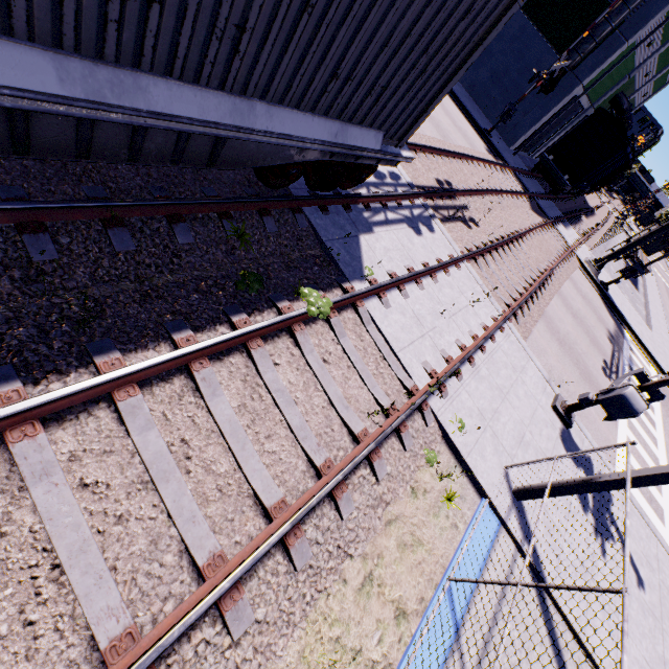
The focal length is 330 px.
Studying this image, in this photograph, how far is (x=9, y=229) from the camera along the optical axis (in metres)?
3.38

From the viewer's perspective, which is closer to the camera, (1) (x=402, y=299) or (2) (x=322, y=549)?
(2) (x=322, y=549)

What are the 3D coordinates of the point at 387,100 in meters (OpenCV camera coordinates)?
(0.82, -3.63, 5.20)

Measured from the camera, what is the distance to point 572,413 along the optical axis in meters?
8.80

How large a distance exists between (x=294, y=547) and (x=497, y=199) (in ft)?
57.1

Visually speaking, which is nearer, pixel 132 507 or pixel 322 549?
pixel 132 507

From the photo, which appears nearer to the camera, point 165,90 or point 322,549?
point 165,90

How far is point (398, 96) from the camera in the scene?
528 cm

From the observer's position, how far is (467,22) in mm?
4688

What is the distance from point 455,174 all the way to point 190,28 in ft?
43.6

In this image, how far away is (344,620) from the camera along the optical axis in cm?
361

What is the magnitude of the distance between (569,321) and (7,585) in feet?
55.8

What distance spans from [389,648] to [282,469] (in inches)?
90.4

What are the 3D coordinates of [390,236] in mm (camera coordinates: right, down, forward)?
(1315, -2299, 7867)

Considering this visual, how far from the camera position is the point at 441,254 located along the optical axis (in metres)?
9.07

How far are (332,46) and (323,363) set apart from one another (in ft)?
12.8

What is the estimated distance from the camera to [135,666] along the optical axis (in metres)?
2.33

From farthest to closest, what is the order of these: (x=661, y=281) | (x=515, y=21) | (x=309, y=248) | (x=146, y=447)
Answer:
(x=661, y=281) → (x=515, y=21) → (x=309, y=248) → (x=146, y=447)

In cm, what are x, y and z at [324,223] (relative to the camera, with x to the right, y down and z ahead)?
(-20, -219, 657)

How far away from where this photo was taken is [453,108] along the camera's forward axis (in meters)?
20.8

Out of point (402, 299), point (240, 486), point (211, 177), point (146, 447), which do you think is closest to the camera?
point (146, 447)

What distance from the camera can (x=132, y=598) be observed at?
2689 millimetres

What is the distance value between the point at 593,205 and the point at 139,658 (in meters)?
57.1
